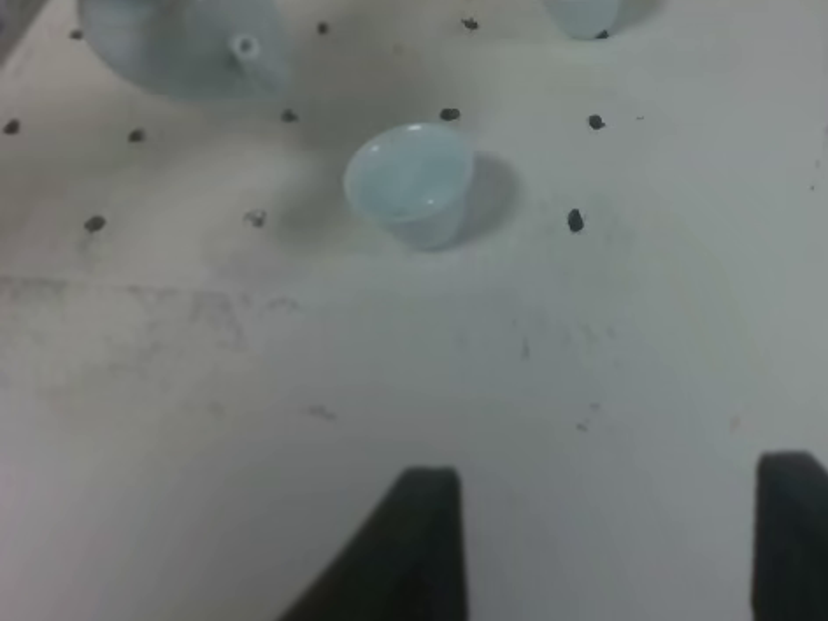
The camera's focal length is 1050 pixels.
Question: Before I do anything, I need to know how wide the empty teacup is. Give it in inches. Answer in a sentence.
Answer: It's about 2.2 in across.

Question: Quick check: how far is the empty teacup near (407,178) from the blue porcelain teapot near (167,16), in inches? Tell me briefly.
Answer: 5.0 in or so.

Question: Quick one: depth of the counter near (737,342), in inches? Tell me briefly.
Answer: About 17.0 in from the camera.

